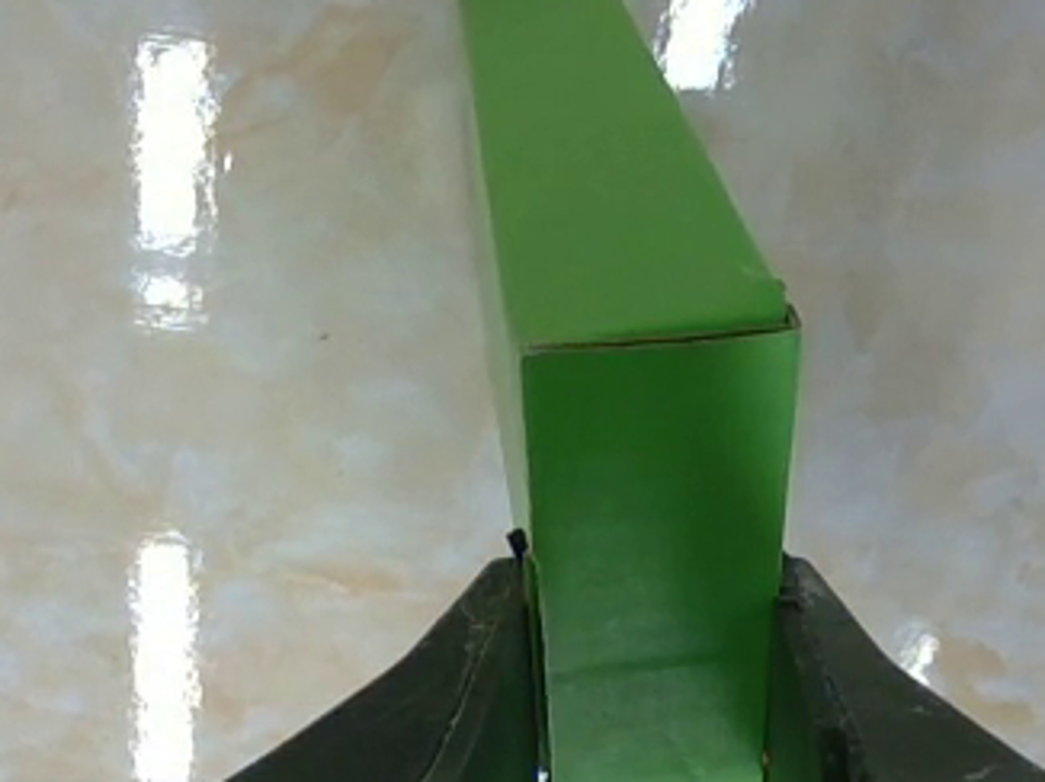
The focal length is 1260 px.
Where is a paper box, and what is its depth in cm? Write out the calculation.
Position in the image: (623, 389)
Opposite edges: (513, 484), (791, 460)
Apparent span = sqrt((791 - 513)^2 + (484 - 460)^2) = 279 px
Real span: about 2.5 cm
Depth = focal length * real span / apparent span = 1260 * 2.5 / 279 = 11.3 cm
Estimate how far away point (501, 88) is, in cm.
15.7
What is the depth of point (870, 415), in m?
0.280
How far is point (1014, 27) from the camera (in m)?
0.237
